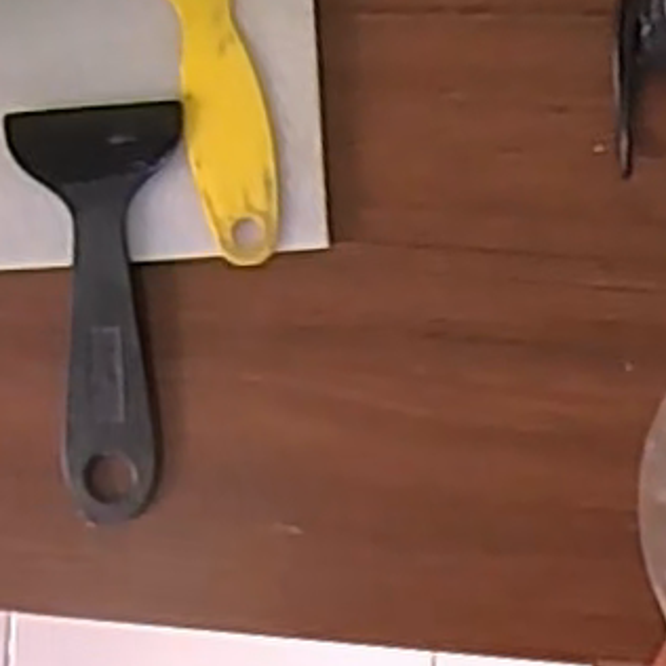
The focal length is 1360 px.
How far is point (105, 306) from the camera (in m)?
0.436
